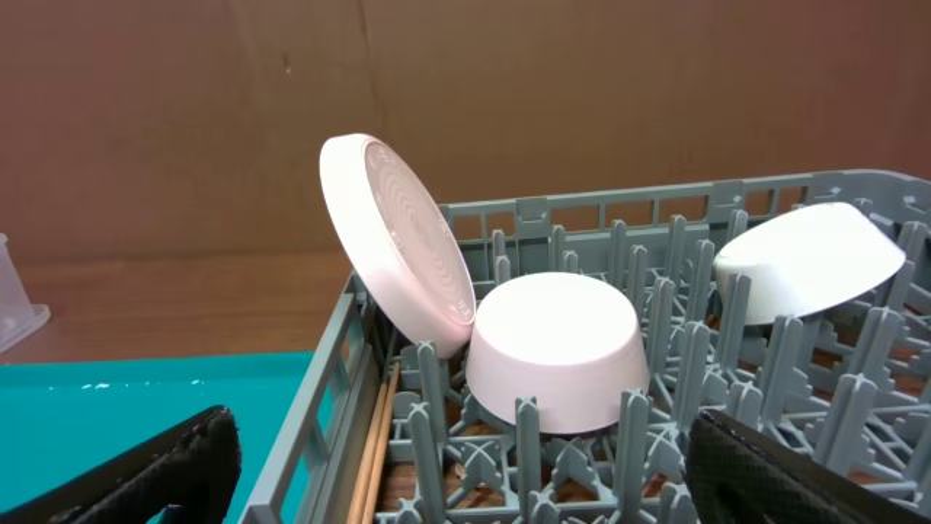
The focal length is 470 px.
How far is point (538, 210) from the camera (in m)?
0.46
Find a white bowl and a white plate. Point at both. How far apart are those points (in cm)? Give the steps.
White bowl: at (557, 350), depth ≈ 26.1 cm
White plate: at (396, 239), depth ≈ 29.4 cm
Difference in the image plane ≈ 11.2 cm
Depth difference = 29.4 − 26.1 = 3.3 cm
Distance = √(difference in the image plane² + depth difference²) = √(11.2² + 3.3²) = 11.7 cm
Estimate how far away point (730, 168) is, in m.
0.58
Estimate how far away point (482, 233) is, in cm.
46.9
